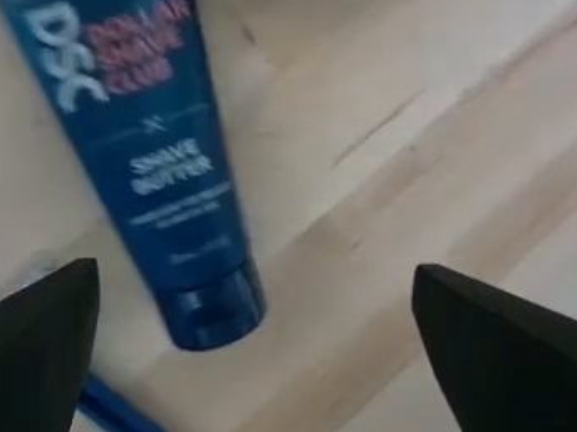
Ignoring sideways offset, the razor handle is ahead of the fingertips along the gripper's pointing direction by three centimetres.
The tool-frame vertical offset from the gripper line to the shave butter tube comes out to three centimetres up.
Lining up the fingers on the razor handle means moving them three centimetres left and seven centimetres down.
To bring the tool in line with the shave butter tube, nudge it left.
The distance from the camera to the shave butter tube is twelve centimetres.
